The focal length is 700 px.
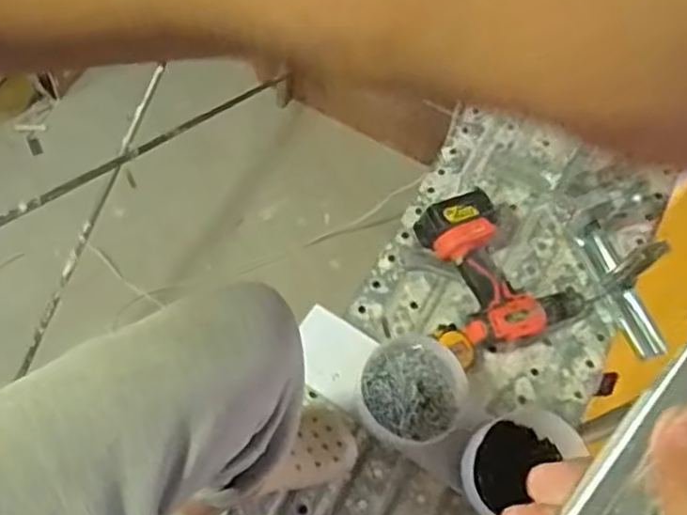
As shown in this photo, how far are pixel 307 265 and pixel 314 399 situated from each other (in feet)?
4.877

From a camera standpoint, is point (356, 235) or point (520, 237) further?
point (356, 235)

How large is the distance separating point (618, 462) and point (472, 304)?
90.8cm

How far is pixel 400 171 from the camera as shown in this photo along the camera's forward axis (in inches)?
92.16

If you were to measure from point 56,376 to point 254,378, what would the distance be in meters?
0.148

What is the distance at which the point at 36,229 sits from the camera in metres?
2.235

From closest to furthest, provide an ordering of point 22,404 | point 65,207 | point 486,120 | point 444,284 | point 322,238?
point 22,404 → point 444,284 → point 486,120 → point 65,207 → point 322,238

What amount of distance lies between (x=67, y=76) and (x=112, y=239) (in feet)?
2.218

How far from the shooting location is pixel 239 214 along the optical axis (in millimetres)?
2408

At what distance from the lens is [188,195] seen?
240.5 cm

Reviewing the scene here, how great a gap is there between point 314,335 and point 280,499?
0.236 metres

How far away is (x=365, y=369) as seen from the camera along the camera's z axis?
1.004m

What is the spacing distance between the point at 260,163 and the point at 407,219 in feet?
4.317

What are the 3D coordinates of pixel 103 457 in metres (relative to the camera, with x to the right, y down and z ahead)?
(-0.168, 0.140, 0.477)

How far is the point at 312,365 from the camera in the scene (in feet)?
3.451

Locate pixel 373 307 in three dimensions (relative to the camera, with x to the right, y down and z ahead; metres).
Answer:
(0.044, 0.079, 1.126)

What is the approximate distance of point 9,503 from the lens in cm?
44.3

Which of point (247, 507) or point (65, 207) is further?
point (65, 207)

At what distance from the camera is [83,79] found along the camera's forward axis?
2.565m

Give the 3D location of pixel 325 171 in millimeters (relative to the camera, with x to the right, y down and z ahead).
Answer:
(-67, -294, 2386)

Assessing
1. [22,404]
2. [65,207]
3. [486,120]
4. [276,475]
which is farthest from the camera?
[65,207]

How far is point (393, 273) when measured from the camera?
1158 mm

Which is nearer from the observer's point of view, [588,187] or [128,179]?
[588,187]
